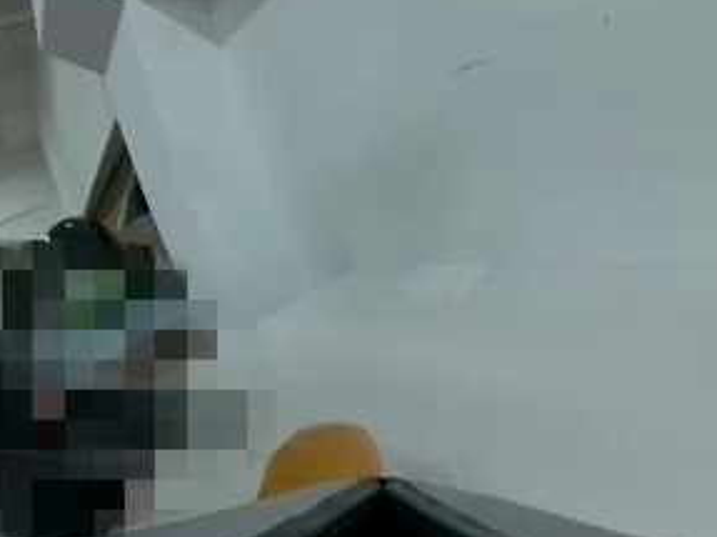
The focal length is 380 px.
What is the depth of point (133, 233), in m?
1.126
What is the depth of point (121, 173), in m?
1.865
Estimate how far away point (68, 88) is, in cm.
167.4
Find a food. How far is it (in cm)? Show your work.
Pixel: (321, 453)
Endpoints: (265, 467), (376, 446)
Span in the image = √((376 - 265)² + (467 - 446)²) = 113 px
Real span ≈ 6.6 cm
Distance from the camera = focal length × real span / span in the image = 380 × 6.6 / 113 = 22.2 cm
